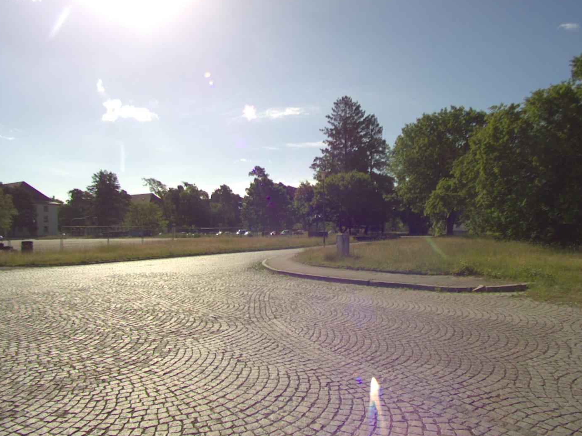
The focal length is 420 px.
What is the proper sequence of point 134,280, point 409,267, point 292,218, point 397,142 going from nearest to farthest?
1. point 409,267
2. point 134,280
3. point 397,142
4. point 292,218

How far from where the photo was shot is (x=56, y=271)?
707 inches

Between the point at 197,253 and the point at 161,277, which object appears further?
the point at 197,253

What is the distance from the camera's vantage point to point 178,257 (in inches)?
1107

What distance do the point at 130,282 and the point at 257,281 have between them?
4.06m

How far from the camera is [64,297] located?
9910 millimetres

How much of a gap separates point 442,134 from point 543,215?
29577 millimetres

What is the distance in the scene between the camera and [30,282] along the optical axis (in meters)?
13.6

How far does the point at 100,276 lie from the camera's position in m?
15.1

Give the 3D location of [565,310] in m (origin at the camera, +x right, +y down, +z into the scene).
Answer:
(4.72, 1.56, 7.28)

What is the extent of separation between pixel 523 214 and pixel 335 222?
1733 inches

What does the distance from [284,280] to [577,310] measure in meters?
8.64

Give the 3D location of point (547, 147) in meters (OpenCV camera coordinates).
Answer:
(14.34, -3.83, 23.75)

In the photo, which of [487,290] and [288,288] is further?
[288,288]

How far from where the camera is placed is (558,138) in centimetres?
2756

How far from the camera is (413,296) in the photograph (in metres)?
9.42

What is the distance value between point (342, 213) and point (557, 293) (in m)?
59.4

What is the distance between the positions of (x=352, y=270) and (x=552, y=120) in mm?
19123

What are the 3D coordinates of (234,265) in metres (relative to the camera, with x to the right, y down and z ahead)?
(-2.86, 2.36, 21.05)

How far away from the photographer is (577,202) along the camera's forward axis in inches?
892

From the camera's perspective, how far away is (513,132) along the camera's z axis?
2579 cm

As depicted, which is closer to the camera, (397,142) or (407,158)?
(407,158)

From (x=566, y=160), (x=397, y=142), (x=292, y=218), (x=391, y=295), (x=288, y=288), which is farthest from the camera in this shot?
(x=292, y=218)
